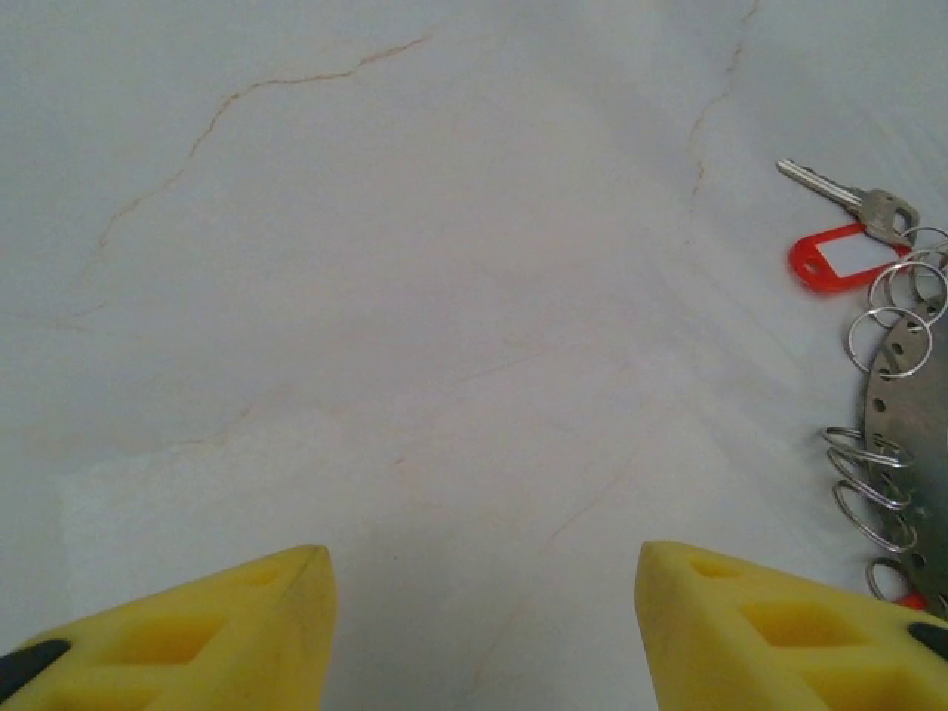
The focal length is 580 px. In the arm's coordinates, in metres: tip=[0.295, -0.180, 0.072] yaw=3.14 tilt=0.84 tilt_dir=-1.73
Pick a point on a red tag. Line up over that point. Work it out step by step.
Red tag: at (818, 258)
Going straight down, the gripper lands at: (446, 578)
Offset right in the image ≈ 0.125 m
Offset up in the image ≈ 0.098 m
Image right, in the arm's axes = (cos(yaw), sin(yaw)) = (cos(3.14), sin(3.14)) = (-1.000, 0.002)
Image up, in the arm's axes = (-sin(yaw), cos(yaw)) = (-0.002, -1.000)
Move = offset right * image right + offset up * image up = 0.125 * (-1.000, 0.002) + 0.098 * (-0.002, -1.000) = (-0.125, -0.098) m
Target = tip + move = (0.295, -0.180) + (-0.125, -0.098) = (0.170, -0.278) m
Length of the move = sqrt((-0.125)^2 + (-0.098)^2) = 0.159 m
Lined up already (within 0.02 m)? 0.159 >= 0.02, so no
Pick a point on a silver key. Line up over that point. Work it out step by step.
Silver key: at (883, 214)
Going straight down, the gripper lands at: (446, 578)
Offset right in the image ≈ 0.156 m
Offset up in the image ≈ 0.119 m
Image right, in the arm's axes = (cos(yaw), sin(yaw)) = (cos(3.14), sin(3.14)) = (-1.000, 0.002)
Image up, in the arm's axes = (-sin(yaw), cos(yaw)) = (-0.002, -1.000)
Move = offset right * image right + offset up * image up = 0.156 * (-1.000, 0.002) + 0.119 * (-0.002, -1.000) = (-0.156, -0.119) m
Target = tip + move = (0.295, -0.180) + (-0.156, -0.119) = (0.139, -0.299) m
Length of the move = sqrt((-0.156)^2 + (-0.119)^2) = 0.196 m
Lined up already (within 0.02 m)? 0.196 >= 0.02, so no
